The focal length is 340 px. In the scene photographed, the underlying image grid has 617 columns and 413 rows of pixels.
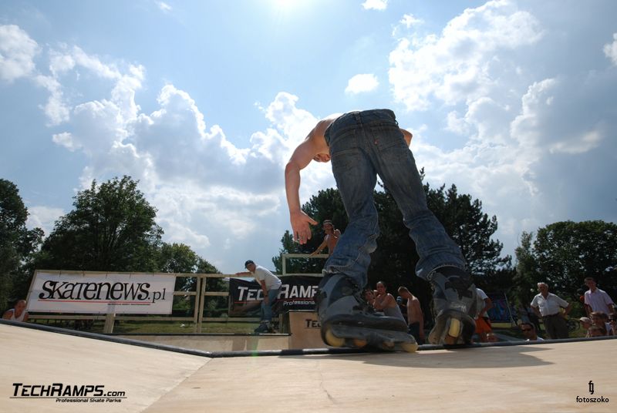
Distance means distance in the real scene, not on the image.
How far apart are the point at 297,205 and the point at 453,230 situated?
22085 millimetres

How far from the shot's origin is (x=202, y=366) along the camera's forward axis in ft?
3.91

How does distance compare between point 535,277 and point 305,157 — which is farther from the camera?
point 535,277

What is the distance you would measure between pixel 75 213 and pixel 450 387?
37155 mm

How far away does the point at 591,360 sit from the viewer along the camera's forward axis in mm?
1021

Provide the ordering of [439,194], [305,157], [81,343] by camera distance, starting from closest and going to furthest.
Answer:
1. [81,343]
2. [305,157]
3. [439,194]

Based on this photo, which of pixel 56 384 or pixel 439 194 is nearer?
pixel 56 384

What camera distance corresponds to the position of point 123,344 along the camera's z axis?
1.51m

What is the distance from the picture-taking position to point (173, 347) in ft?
4.97

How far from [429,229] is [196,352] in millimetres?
1422

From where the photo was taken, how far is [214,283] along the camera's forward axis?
5272 cm

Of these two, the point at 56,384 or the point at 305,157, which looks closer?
the point at 56,384

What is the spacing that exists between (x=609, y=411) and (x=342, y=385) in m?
0.44

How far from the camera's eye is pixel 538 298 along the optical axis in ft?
24.4

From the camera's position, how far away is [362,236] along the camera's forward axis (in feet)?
6.48

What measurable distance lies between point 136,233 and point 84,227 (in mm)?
4269

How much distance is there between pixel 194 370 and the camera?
108cm

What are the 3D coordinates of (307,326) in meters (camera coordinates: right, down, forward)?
(-0.02, 2.05, 5.87)

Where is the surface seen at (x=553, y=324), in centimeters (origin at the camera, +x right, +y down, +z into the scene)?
(508, 244, 712)

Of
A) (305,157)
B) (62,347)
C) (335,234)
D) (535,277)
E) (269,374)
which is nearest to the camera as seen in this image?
(269,374)

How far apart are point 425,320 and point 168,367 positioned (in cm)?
2111

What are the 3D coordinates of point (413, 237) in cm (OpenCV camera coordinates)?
(66, 20, 217)

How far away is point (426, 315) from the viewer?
2005 centimetres
